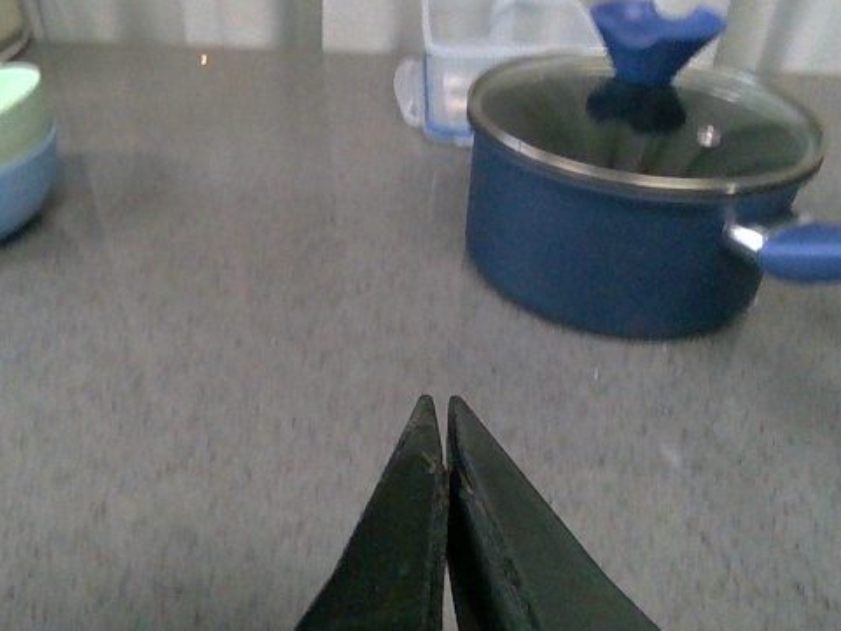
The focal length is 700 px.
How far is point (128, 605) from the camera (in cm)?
22.7
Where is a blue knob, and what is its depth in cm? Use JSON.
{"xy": [649, 44], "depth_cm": 31.3}
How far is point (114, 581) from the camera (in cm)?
23.4
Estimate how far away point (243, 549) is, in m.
0.244
